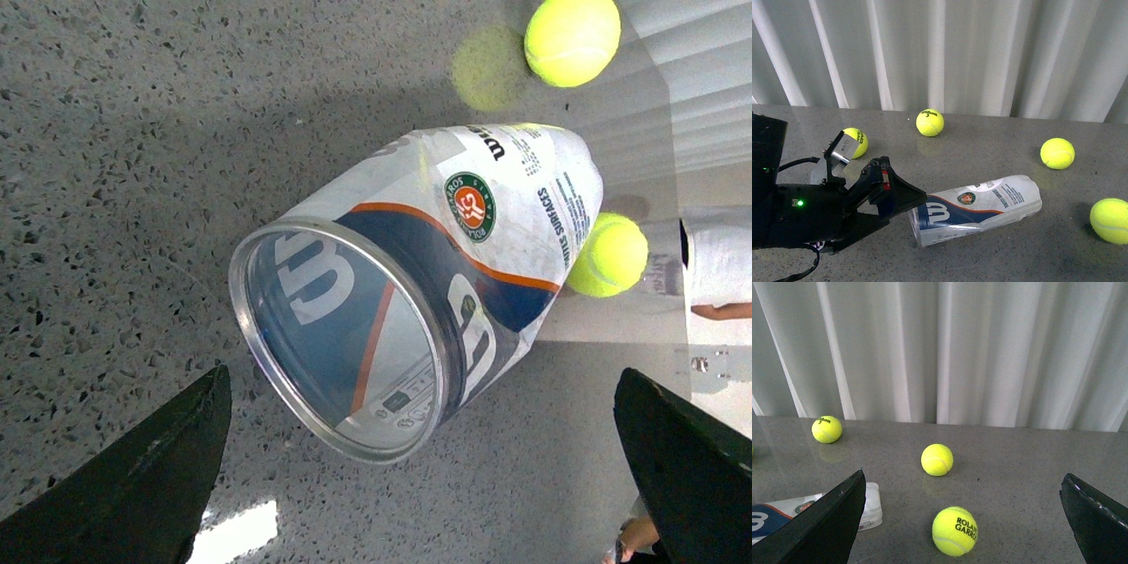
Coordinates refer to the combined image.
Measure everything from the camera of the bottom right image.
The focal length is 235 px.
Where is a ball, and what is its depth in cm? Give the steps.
Position in the image: (954, 531)
Edges: (932, 531), (977, 531)
Size in the image = 977 - 932 = 45 px
True size ≈ 6.7 cm
Depth = focal length × true size / size in the image = 235 × 6.7 / 45 = 35.0 cm
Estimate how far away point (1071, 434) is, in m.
0.665
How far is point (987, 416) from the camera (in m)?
0.700
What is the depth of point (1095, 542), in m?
0.080
